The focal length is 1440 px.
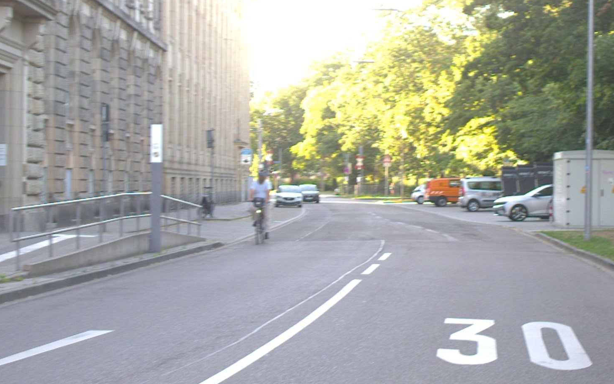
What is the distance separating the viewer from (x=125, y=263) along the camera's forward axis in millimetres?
23451

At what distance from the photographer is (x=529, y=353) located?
1293cm

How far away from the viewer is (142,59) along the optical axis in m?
51.9

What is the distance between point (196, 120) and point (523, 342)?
53.3m

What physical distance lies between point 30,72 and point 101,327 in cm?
1538

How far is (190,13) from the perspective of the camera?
216ft

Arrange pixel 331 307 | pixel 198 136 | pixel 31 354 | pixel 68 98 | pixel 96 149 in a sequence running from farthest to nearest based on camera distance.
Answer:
pixel 198 136
pixel 96 149
pixel 68 98
pixel 331 307
pixel 31 354

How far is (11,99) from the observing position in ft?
93.9

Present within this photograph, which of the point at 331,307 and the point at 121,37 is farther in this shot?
the point at 121,37

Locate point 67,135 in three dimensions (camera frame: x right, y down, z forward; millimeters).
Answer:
(-6356, -1479, 38174)

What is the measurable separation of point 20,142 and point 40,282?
383 inches

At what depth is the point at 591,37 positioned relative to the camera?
42.7 m

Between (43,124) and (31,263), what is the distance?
1101cm

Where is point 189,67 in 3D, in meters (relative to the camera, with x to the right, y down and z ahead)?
(-5.19, -5.44, 63.44)

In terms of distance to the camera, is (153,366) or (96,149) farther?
(96,149)

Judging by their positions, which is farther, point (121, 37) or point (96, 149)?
point (121, 37)

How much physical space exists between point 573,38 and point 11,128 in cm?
2026

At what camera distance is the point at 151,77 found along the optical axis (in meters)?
52.6

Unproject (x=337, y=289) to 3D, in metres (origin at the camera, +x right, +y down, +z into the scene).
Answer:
(0.41, 1.29, 19.26)

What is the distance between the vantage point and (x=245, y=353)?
12.1 meters

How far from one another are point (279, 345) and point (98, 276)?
352 inches

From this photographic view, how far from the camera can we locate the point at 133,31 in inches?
1922

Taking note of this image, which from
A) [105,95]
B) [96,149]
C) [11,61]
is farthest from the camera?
[105,95]
